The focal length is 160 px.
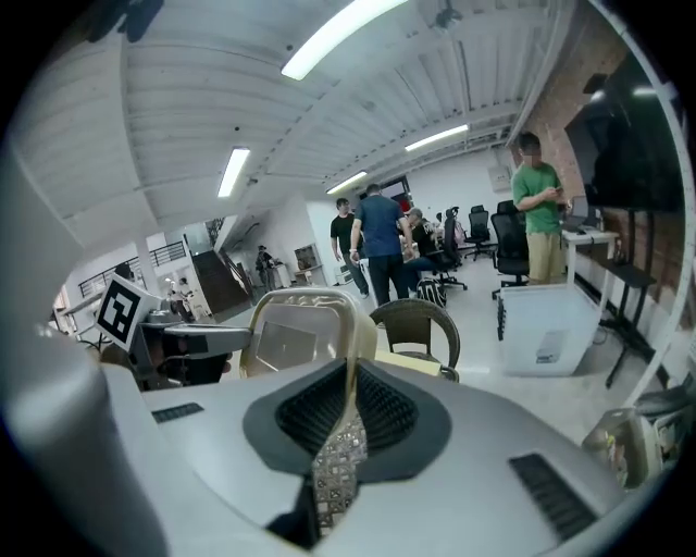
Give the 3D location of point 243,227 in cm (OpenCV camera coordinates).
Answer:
(-392.2, -184.3, 511.3)

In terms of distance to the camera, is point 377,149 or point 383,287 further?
point 377,149

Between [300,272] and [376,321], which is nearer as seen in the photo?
[376,321]

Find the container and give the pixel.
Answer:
[296,332]

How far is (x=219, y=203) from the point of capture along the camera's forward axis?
2943 mm

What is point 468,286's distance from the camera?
216.3 cm

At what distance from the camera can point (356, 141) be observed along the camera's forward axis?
8.399ft

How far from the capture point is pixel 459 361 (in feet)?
3.598

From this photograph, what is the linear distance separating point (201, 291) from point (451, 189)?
26.327 ft

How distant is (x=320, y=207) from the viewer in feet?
13.555

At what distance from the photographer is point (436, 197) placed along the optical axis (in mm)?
4015

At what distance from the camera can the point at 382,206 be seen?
1525 mm

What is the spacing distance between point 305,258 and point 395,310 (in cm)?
386.0

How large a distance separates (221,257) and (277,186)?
472.9 centimetres

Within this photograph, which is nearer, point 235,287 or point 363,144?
point 363,144

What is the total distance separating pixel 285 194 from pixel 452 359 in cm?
474.4

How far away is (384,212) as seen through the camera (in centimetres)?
152.6

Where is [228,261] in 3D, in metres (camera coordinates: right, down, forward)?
(-4.980, -0.715, 5.694)
